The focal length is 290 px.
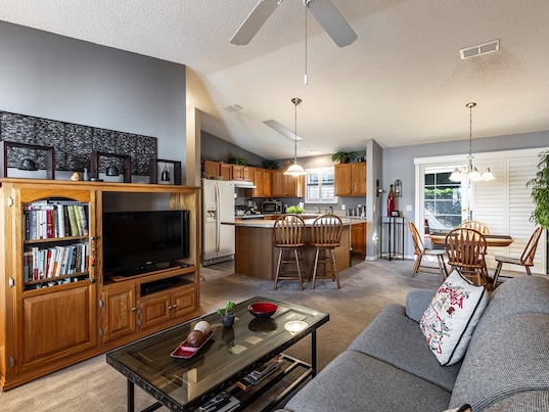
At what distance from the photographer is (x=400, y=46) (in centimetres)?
324

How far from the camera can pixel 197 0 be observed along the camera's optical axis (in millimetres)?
2439

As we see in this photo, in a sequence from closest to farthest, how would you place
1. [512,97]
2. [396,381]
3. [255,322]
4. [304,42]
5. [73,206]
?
[396,381] → [255,322] → [73,206] → [304,42] → [512,97]

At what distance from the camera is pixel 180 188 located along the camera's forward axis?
3.00 m

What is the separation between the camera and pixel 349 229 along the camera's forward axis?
5316 mm

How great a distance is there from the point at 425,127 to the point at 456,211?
5.94 ft

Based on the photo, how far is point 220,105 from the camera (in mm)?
4995

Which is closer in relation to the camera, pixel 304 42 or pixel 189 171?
pixel 304 42

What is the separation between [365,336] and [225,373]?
2.70 ft

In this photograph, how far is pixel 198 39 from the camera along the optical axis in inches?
119

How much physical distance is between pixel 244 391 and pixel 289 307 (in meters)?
0.64

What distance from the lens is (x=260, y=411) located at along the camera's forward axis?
1.66m

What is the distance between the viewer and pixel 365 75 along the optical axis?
12.5ft

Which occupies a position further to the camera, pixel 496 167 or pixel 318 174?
pixel 318 174

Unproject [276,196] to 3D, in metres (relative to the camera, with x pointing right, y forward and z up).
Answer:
(0.06, 8.02, 0.25)

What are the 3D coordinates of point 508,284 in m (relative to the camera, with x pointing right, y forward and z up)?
(1.30, 1.60, -0.44)

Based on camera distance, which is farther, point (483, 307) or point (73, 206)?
point (73, 206)

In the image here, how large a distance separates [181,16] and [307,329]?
9.13 feet

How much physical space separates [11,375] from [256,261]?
3.09 m

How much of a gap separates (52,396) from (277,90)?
4022 millimetres

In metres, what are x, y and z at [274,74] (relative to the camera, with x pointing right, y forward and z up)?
(0.00, 3.89, 1.75)

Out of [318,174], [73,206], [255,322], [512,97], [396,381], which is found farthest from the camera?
[318,174]

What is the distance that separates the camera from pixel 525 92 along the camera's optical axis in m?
3.84
